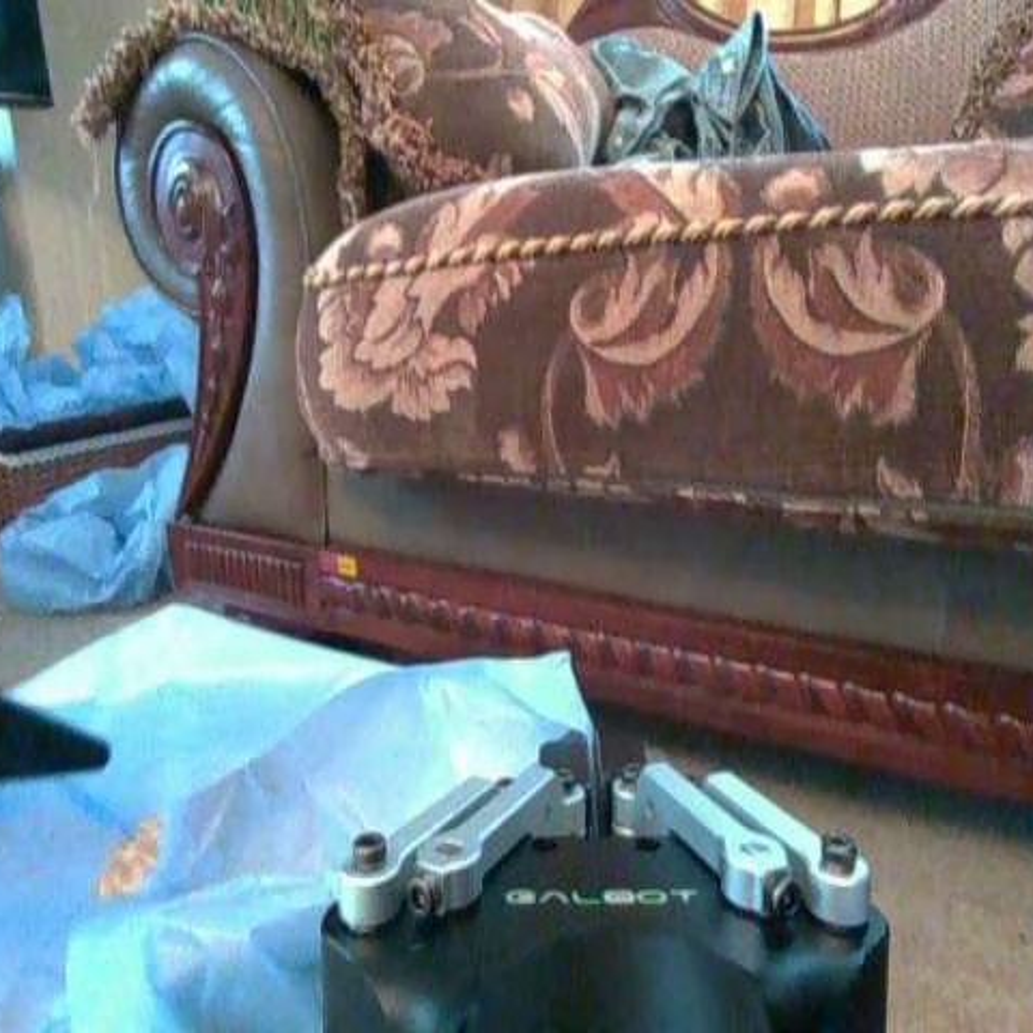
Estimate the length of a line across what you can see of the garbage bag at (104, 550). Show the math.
Physical size: about 21.2 cm
Edges: (80, 480), (124, 605)
Size in the image = sqrt((124 - 80)^2 + (605 - 480)^2) = 133 px
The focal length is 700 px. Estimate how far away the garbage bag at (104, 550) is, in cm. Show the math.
Depth = focal length * physical size / size in the image = 700 * 21.2 / 133 = 111.6 cm
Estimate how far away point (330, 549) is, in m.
0.852
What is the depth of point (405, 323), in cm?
66.4
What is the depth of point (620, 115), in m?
1.196
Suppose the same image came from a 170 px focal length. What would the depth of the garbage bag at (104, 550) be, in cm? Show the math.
Depth = focal length * physical size / size in the image = 170 * 21.2 / 133 = 27.1 cm
